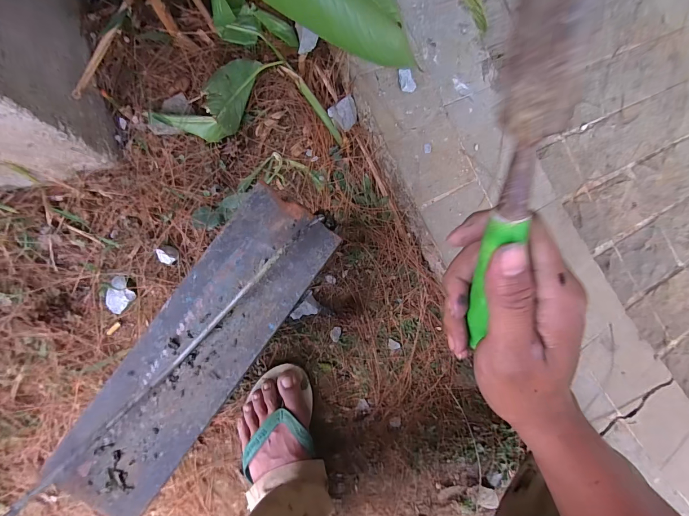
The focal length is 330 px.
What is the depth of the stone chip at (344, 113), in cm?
49.7
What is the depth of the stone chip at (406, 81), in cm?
46.2
